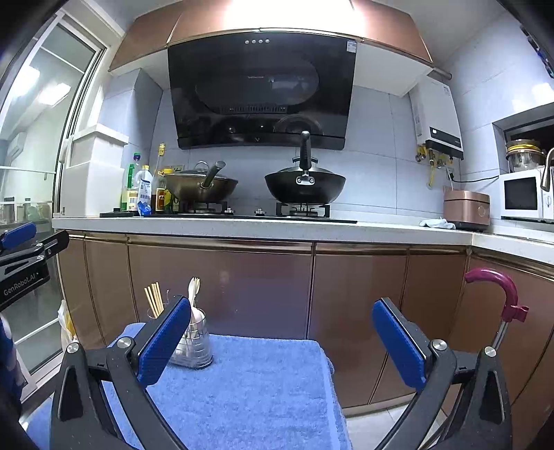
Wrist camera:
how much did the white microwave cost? can't tell its price from the photo.
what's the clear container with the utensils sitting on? a blue towel
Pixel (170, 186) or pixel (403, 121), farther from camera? pixel (403, 121)
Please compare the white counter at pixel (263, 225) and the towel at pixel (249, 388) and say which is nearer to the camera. towel
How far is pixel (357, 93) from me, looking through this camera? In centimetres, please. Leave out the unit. 103.0
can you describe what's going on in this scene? it's a kitchen with glossy brown cabinets, a pale counter and a big black range hood above the stove. two pans sit on the stove, with bottles to the left and a white microwave off to the right. in front, robot grippers with blue pads reach in around a table covered in blue fabric.
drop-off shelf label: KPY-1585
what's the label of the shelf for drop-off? KPY-1585
